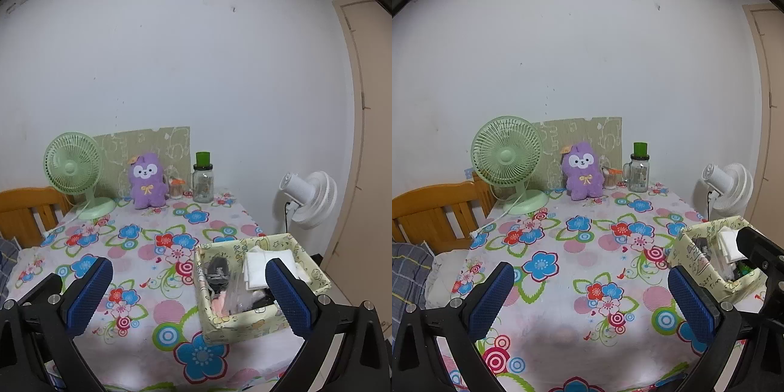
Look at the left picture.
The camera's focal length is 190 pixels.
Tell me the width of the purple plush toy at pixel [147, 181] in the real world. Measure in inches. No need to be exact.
roughly 5 in
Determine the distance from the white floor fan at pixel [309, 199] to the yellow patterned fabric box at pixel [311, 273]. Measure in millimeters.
roughly 589 mm
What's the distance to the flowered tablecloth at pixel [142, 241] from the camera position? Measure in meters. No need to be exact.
roughly 0.50 m
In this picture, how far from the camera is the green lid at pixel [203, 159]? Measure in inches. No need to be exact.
roughly 26 in
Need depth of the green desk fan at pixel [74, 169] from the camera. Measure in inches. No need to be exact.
roughly 20 in
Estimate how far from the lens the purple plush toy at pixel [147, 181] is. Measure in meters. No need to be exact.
roughly 0.67 m
